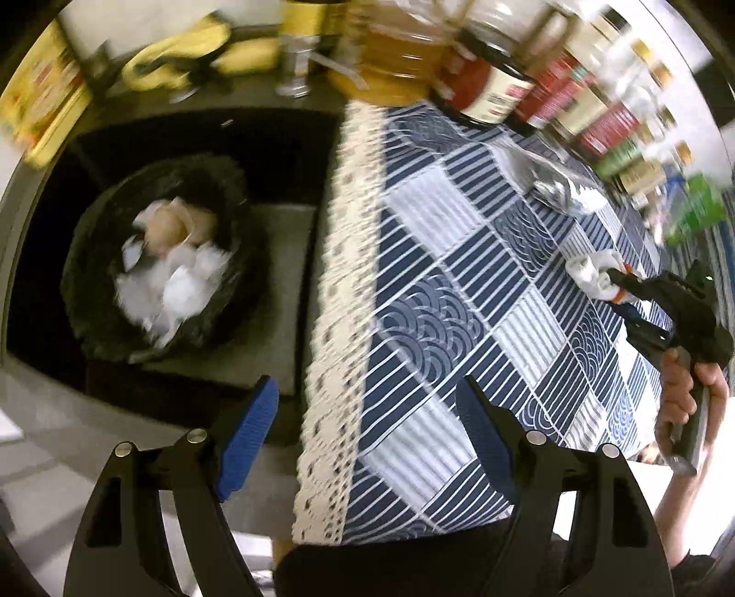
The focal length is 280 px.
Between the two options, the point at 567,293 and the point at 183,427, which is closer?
the point at 183,427

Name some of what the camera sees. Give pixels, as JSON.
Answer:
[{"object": "faucet", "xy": [294, 60]}, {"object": "black-lined trash bin", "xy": [92, 294]}]

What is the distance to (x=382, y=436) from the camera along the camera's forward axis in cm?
19.0

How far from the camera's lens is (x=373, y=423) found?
19.1 centimetres

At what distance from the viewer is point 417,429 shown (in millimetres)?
197

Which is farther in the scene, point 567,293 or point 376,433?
point 567,293

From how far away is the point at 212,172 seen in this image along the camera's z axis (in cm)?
25.6

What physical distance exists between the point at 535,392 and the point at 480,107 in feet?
0.989

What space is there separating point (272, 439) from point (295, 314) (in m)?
0.214

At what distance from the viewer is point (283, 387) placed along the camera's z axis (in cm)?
35.0

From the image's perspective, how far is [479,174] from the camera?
0.841ft

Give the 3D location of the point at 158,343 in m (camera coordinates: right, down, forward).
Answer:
(-0.246, 0.043, 0.262)

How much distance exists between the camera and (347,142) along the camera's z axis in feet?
0.746

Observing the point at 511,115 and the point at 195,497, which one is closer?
the point at 195,497

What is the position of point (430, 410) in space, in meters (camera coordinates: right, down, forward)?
(0.047, 0.079, 0.202)

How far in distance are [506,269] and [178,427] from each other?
307mm

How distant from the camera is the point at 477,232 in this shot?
24.2 cm

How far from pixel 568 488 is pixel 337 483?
0.162 m
